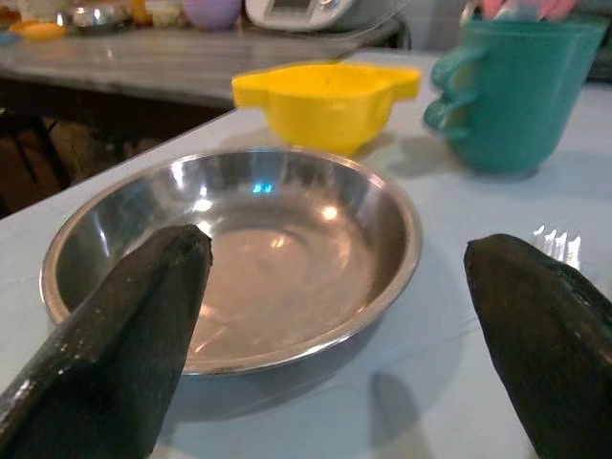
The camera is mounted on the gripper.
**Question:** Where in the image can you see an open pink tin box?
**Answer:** I don't see the open pink tin box anywhere in the frame.

**Question:** Where in the image do you see any fork tines, and how far from the camera (in meters)?
**Answer:** x=559, y=244, 0.21 m

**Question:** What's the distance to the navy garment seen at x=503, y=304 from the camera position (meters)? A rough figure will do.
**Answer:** This photo doesn't show any navy garment.

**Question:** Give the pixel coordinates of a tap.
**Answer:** I don't see the tap anywhere in the frame.

**Question:** Please give distance of the spot at pixel x=491, y=116 from the spot at pixel x=426, y=339. Measure in meters. A rough figure will do.
**Answer:** Measured point to point, the spot at pixel x=491, y=116 and the spot at pixel x=426, y=339 are 0.16 m apart.

**Question:** So is the spot at pixel x=230, y=211 further from the camera than 0.3 m, would you say?
**Answer:** no

